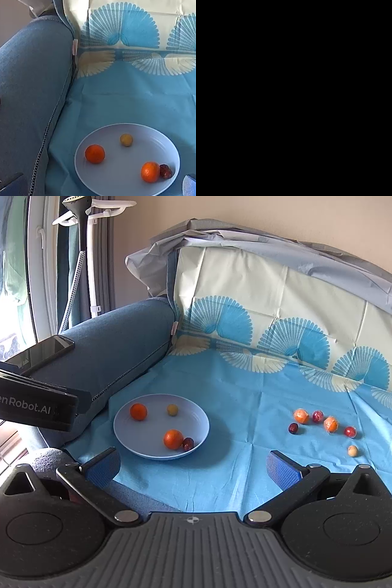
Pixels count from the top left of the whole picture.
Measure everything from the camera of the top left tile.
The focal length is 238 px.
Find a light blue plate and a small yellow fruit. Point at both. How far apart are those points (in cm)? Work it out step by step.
Light blue plate: at (100, 189), depth ~ 40.0 cm
Small yellow fruit: at (126, 139), depth ~ 48.7 cm
Offset in the image plane ~ 9.3 cm
Depth offset = 48.7 - 40.0 = 8.7 cm
Distance = sqrt(offset in the image plane**2 + depth offset**2) = sqrt(9.3**2 + 8.7**2) = 12.7 cm
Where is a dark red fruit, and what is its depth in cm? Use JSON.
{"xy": [166, 170], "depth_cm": 41.3}
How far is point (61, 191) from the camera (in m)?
0.39
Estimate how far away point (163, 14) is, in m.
0.73
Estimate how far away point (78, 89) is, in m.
0.69
